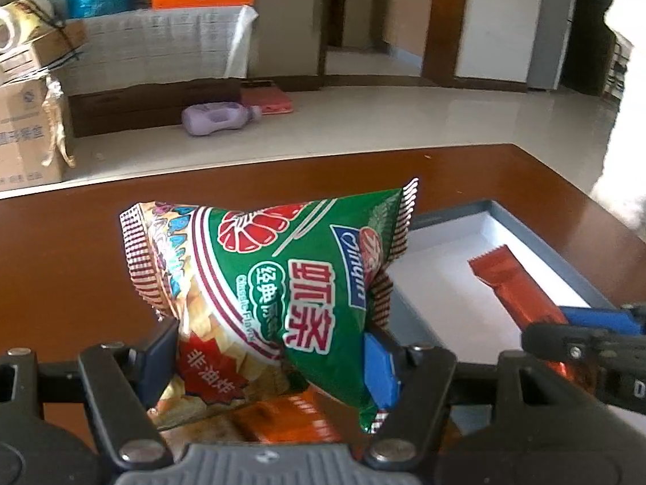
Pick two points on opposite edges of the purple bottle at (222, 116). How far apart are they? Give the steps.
Physical size ≈ 35.7 cm
Opposite edges: (182, 122), (261, 111)
Apparent size = sqrt((261 - 182)^2 + (122 - 111)^2) = 80 px
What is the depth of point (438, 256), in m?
0.373
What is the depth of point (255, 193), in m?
0.469
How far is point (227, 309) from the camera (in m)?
0.119
